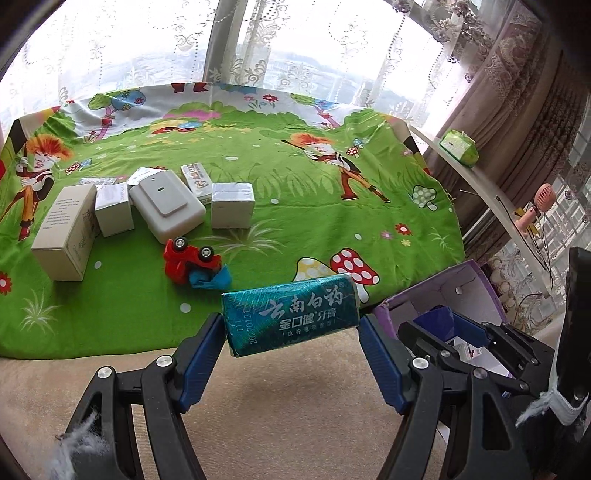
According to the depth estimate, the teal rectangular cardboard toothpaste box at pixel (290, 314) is ten centimetres from the camera.
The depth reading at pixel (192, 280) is eighteen centimetres.
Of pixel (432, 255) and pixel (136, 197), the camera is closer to pixel (136, 197).
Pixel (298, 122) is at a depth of fifty-two centimetres.
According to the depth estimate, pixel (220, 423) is nine centimetres from the camera.
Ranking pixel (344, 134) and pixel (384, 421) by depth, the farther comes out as pixel (344, 134).
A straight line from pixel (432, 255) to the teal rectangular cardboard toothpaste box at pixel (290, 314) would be thirty-two centimetres long.
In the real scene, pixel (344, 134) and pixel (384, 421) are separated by fifty-eight centimetres, point to point.
